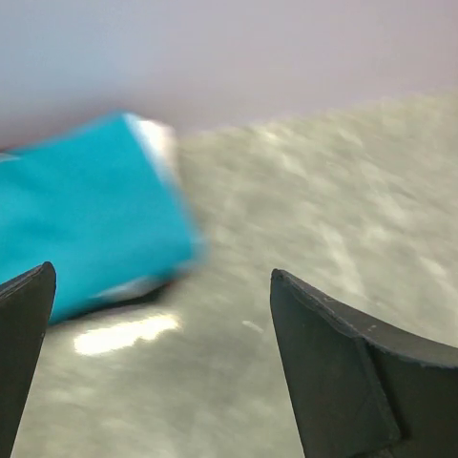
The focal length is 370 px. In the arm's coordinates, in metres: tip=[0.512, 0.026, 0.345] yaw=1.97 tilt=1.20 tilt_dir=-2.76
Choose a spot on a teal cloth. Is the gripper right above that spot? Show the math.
Teal cloth: at (78, 200)
Where the gripper would land: (164, 328)
Gap right in the picture ≈ -0.089 m
Gap up in the picture ≈ 0.118 m
Picture right, in the arm's axes = (cos(yaw), sin(yaw)) = (cos(1.97), sin(1.97)) = (-0.389, 0.921)
Picture up, in the arm's axes = (-sin(yaw), cos(yaw)) = (-0.921, -0.389)
Move = gap right * picture right + gap up * picture up = -0.089 * (-0.389, 0.921) + 0.118 * (-0.921, -0.389) = (-0.074, -0.128) m
New position = tip + move = (0.512, 0.026) + (-0.074, -0.128) = (0.438, -0.102) m
Length of the move = sqrt((-0.074)^2 + (-0.128)^2) = 0.148 m
Lined up (within 0.02 m)? 0.148 >= 0.02, so no
